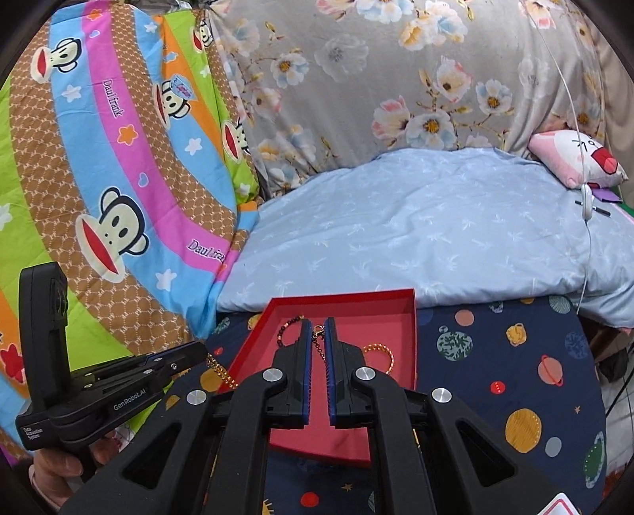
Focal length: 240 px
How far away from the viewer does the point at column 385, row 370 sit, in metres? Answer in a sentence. The point at column 385, row 370 sits 0.286 m from the camera.
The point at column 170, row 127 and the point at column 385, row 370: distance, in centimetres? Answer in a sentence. Measured in 3D, the distance from the point at column 170, row 127 to the point at column 385, row 370 is 90.1 cm.
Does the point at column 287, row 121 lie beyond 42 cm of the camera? yep
